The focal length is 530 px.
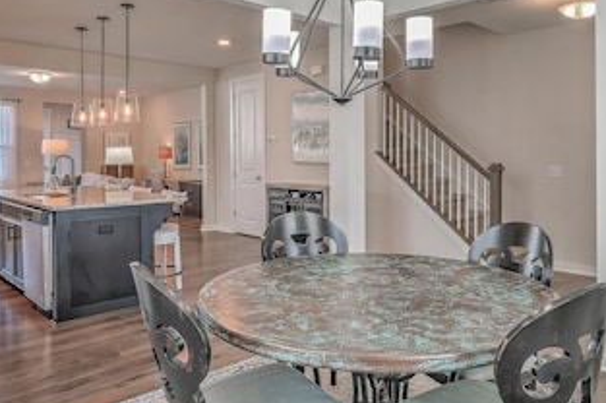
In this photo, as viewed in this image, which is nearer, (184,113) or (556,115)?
(556,115)

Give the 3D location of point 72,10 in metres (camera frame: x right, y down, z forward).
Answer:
(-2.25, -1.88, 5.08)

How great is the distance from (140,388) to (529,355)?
2313mm

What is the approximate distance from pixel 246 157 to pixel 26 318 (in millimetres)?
4415

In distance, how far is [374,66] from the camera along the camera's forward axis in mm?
2261

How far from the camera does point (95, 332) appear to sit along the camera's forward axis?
12.7ft

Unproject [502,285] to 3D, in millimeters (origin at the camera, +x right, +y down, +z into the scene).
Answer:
(760, 311, 2010)

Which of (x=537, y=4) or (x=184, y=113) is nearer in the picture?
(x=537, y=4)

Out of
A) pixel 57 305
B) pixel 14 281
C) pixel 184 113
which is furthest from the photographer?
pixel 184 113

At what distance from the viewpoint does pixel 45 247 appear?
4182 mm

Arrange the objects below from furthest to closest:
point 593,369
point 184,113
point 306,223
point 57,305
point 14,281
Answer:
point 184,113 → point 14,281 → point 57,305 → point 306,223 → point 593,369

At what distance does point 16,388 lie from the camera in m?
2.97

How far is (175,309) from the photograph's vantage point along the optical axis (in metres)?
1.43

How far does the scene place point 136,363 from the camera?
329 cm

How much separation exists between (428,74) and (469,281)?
4.77m

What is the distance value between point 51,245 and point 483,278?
3.29 metres

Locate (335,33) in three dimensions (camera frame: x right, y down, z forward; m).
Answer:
(0.29, -1.45, 4.40)

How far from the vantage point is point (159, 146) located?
37.0 ft

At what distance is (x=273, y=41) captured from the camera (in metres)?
2.04

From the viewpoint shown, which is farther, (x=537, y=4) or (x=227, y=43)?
(x=227, y=43)

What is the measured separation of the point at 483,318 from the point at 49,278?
3534 millimetres

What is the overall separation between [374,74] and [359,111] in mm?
1880

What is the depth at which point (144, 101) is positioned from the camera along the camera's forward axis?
38.2ft
